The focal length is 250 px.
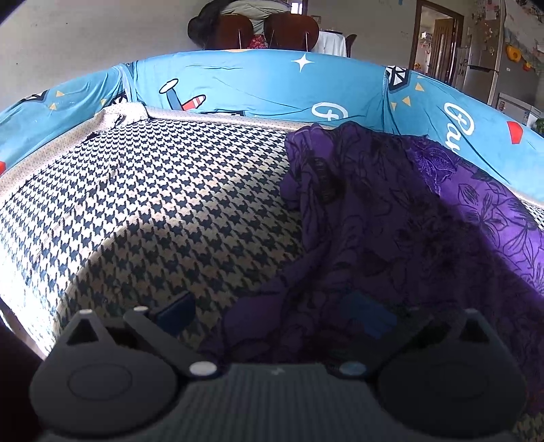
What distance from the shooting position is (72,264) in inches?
8.07

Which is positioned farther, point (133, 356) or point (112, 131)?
point (112, 131)

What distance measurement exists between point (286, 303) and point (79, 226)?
270mm

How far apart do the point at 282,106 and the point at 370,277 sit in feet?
1.438

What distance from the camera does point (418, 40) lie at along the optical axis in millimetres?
2654

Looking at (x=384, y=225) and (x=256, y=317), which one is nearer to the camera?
(x=256, y=317)

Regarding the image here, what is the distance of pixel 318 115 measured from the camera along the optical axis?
1.614 feet

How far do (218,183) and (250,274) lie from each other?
16.3cm

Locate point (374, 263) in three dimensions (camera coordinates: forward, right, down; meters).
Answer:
(0.224, 0.090, 0.026)

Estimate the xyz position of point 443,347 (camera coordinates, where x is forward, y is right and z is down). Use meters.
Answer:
(0.063, 0.053, 0.036)

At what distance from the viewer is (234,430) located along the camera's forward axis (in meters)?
0.042

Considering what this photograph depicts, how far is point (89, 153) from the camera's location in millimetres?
386

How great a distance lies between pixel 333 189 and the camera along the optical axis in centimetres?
24.1

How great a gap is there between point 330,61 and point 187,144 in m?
0.349

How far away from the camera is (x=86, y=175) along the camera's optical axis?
0.328 meters

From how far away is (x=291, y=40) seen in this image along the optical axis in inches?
50.69

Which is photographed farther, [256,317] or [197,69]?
[197,69]

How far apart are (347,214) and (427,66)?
5202 mm

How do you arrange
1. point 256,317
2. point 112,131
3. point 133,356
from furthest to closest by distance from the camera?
point 112,131, point 256,317, point 133,356

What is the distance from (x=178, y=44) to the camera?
1209mm

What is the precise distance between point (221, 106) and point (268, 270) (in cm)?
47.6

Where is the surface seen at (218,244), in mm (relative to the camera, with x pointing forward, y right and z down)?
(250, -60, 9)

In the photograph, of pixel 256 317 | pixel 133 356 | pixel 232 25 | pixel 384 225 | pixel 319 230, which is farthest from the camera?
pixel 232 25
